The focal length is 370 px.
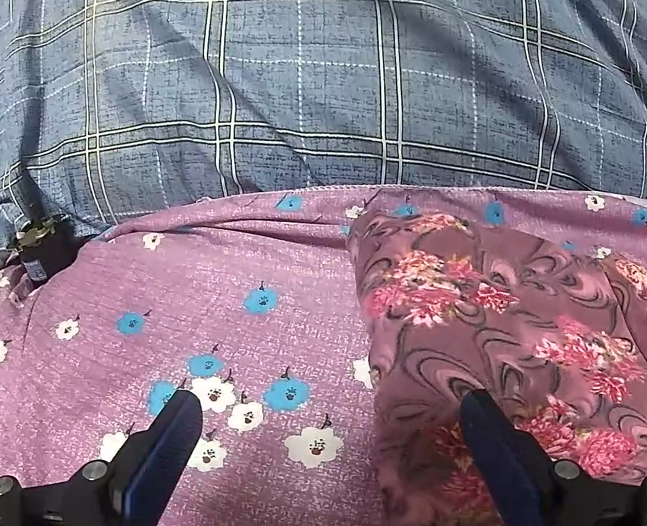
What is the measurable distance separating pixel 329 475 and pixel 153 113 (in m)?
0.309

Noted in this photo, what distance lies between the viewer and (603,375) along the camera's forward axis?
0.125m

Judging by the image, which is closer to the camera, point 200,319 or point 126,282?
point 200,319

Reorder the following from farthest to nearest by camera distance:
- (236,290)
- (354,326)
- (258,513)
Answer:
(236,290), (354,326), (258,513)

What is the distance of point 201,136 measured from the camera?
0.289m

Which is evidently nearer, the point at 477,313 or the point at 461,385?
the point at 461,385

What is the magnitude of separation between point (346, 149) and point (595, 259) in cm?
20.7

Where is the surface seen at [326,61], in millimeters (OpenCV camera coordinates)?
(2, -170, 276)

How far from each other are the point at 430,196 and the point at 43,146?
384mm

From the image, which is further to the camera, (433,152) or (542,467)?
(433,152)

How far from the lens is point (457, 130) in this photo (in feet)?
0.934

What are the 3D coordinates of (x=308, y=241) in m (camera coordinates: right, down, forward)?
(-0.011, -0.016, 0.271)

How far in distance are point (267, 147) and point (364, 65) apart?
4.28 inches

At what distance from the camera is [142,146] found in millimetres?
291

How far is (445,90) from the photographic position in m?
0.277

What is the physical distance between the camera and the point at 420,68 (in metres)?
0.274

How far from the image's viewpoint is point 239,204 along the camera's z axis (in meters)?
0.295

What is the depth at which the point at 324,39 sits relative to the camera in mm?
271

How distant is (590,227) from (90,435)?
387 millimetres

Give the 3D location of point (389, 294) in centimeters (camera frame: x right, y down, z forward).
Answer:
(3.2, 1.5, 17.4)

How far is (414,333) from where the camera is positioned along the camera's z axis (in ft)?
0.496

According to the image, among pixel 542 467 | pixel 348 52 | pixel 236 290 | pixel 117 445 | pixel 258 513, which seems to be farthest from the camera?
pixel 348 52

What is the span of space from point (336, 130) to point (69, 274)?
0.868 feet
